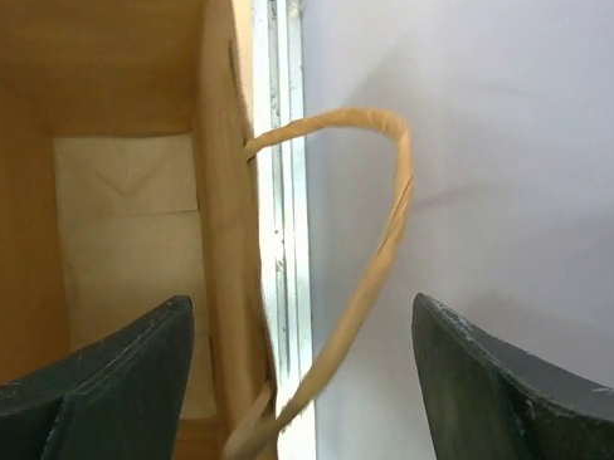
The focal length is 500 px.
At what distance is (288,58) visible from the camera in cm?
49.3

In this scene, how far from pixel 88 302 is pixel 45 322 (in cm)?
6.4

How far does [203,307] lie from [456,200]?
27.5 cm

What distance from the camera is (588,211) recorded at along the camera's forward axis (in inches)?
6.27

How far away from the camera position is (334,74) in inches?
16.20

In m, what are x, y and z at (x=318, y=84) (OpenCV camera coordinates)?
(0.011, -0.131, 0.450)

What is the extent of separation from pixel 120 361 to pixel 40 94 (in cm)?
29.2

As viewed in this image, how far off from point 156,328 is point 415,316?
7.3 cm

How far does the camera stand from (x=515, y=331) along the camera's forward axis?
19.4cm

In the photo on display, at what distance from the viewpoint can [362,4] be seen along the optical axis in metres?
0.353

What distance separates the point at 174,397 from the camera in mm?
123

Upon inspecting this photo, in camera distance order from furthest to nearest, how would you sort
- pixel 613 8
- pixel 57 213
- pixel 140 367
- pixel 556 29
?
1. pixel 57 213
2. pixel 556 29
3. pixel 613 8
4. pixel 140 367

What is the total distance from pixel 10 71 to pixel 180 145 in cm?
17.4

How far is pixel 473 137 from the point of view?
0.727 feet

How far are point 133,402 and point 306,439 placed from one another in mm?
411

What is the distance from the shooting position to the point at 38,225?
0.359 metres

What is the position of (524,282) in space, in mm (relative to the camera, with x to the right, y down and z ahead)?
(83, 20, 189)

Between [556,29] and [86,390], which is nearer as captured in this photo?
[86,390]

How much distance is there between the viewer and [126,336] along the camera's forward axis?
106mm

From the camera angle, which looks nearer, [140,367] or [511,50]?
[140,367]

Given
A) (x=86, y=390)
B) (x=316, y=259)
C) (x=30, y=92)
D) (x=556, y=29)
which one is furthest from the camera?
(x=316, y=259)

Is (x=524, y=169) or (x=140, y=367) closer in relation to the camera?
(x=140, y=367)

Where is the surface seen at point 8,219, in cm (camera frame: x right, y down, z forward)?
(-18.2, -0.7, 30.0)
